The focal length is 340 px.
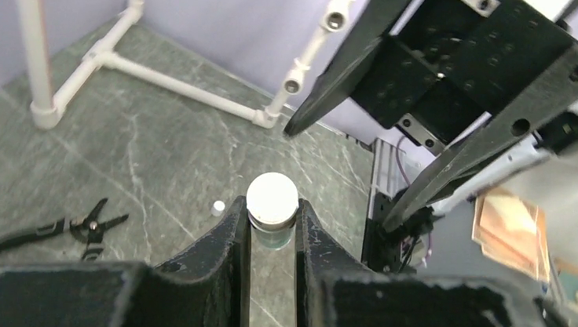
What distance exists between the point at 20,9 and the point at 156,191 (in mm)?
301

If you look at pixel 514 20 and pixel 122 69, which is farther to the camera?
pixel 122 69

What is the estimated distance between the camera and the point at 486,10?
6.80 inches

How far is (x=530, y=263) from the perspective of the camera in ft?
2.750

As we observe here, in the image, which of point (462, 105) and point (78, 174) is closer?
point (462, 105)

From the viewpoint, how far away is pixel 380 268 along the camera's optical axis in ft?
2.172

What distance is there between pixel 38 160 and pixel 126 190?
13.5cm

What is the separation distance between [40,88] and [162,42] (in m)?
0.361

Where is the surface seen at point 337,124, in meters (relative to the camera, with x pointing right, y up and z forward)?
(0.130, 0.105, 0.913)

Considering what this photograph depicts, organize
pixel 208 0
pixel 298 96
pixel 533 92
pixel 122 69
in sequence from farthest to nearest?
pixel 298 96 > pixel 208 0 > pixel 122 69 > pixel 533 92

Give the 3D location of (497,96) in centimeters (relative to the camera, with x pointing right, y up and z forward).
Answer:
(11.3, 3.6, 18.2)

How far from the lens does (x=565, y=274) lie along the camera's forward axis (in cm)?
130.5

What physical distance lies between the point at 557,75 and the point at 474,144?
4.7 cm

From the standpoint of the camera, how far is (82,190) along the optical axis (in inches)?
20.51

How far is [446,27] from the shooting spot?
19.0 cm

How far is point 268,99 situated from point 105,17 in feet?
1.325

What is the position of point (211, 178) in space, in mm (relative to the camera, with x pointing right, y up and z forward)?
(-144, -28, 632)

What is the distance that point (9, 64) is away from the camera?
0.564m

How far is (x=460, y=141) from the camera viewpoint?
0.582 ft

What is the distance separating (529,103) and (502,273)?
0.809m

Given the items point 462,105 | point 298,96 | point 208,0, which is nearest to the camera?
point 462,105

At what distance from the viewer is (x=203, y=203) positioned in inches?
23.37

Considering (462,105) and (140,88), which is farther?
(140,88)
